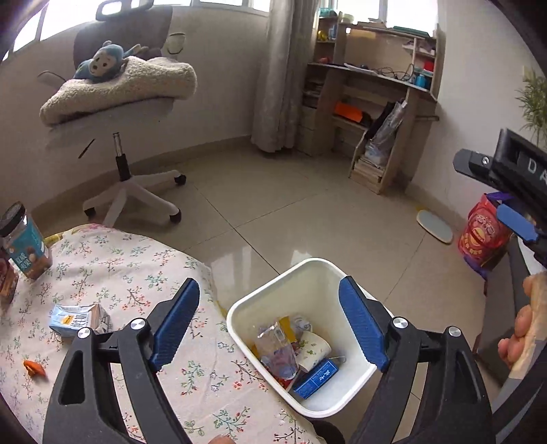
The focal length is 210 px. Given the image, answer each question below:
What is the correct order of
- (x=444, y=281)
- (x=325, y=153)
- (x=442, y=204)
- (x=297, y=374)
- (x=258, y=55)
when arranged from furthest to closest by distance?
(x=325, y=153) > (x=258, y=55) > (x=442, y=204) > (x=444, y=281) > (x=297, y=374)

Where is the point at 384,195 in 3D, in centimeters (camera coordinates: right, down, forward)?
(72.3, -19.1, 117.2)

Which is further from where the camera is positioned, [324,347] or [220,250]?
[220,250]

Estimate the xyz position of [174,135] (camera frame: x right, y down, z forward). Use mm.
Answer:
(-598, -576, 1145)

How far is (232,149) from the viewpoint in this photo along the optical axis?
146.1 centimetres

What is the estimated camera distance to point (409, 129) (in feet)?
3.281

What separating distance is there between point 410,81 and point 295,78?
0.756 m

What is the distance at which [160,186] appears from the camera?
1005mm

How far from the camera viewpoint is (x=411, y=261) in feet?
2.486

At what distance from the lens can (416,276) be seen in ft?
2.281

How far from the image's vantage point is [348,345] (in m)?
0.399

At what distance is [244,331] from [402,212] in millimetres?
1122

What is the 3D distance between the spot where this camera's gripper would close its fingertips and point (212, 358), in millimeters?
191

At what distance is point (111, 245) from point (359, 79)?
1.717 metres

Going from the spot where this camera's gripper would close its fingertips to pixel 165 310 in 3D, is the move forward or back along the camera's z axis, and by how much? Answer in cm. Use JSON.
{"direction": "back", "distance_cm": 5.3}

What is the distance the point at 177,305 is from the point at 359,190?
1.269 metres

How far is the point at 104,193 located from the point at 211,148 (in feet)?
2.656

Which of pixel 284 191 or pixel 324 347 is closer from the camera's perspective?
pixel 324 347

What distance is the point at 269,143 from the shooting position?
131.4cm

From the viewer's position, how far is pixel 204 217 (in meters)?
0.858

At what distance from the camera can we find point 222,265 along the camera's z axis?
687mm

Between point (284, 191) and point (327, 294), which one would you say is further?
point (284, 191)

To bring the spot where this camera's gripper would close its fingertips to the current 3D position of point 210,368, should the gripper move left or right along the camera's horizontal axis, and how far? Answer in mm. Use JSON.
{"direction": "left", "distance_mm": 77}

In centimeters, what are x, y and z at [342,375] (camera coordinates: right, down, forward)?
(15.5, 31.9, 34.8)

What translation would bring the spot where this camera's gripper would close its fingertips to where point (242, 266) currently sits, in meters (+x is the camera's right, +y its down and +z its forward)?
(-0.089, 0.100, 0.561)

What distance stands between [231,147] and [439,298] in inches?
60.69

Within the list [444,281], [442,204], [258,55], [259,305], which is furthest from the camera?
[258,55]
